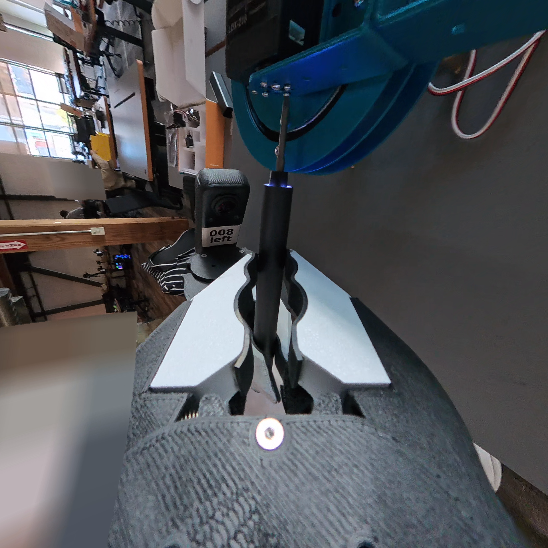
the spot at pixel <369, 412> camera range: 0.06 m.
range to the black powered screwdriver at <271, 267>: 0.13 m.
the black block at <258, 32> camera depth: 0.09 m.
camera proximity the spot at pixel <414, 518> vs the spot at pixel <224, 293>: The spot at pixel <414, 518>.
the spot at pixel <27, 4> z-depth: 4.34 m.
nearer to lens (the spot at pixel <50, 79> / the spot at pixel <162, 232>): The spot at pixel <162, 232>.
